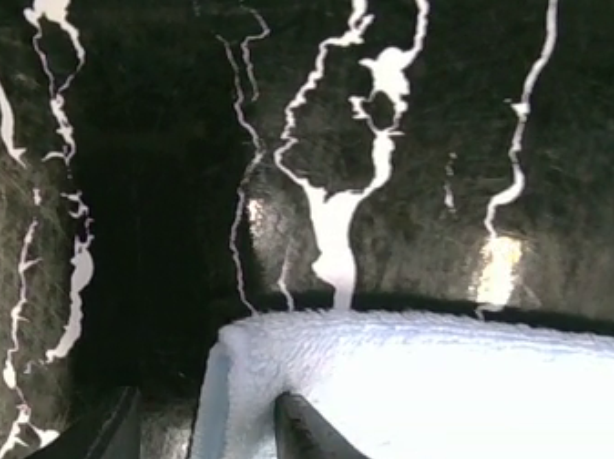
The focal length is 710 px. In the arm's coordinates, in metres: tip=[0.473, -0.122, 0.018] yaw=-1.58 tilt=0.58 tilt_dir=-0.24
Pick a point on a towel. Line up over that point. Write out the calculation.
Towel: pixel (543, 432)
Where the gripper would land: (205, 407)
Offset right in the picture ≈ 0.077 m
Offset up in the picture ≈ -0.008 m
Picture right, in the arm's axes = (cos(yaw), sin(yaw)) = (cos(-1.58), sin(-1.58)) = (-0.009, -1.000)
Picture up, in the arm's axes = (-sin(yaw), cos(yaw)) = (1.000, -0.009)
Move = offset right × picture right + offset up × picture up = 0.077 × (-0.009, -1.000) + (-0.008) × (1.000, -0.009) = (-0.009, -0.077) m
New position = tip + move = (0.473, -0.122) + (-0.009, -0.077) = (0.464, -0.199) m
Length of the move = √((-0.009)² + (-0.077)²) = 0.078 m
Already lined up (within 0.02 m)? 0.078 ≥ 0.02, so no
